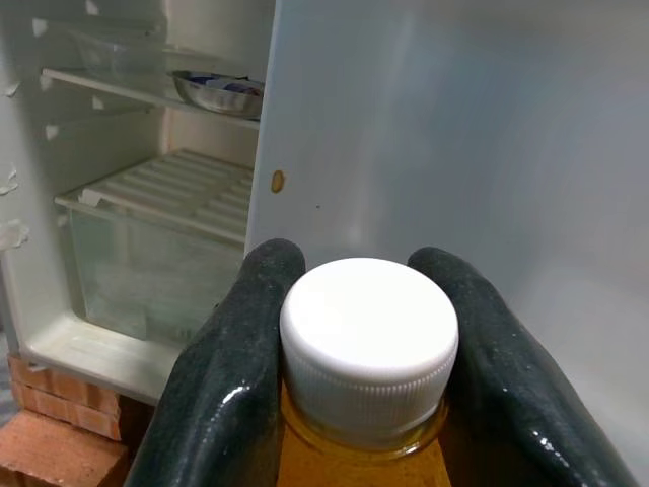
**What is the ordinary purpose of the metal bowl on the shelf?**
A bowl is normally used for holding or serving food.

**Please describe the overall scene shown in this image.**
Two dark, glossy gripper fingers hold a container with a white ribbed cap and amber-coloured contents in the foreground. Behind it stands an open, mostly empty refrigerator with a metal bowl on one of its shelves. Reddish bricks are visible beneath the appliance at the lower left.

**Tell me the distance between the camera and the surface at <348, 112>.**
24.6 cm

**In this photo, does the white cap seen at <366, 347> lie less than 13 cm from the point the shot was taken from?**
yes

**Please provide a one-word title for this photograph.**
Refrigerator

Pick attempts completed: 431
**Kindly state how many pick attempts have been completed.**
431 pick attempts

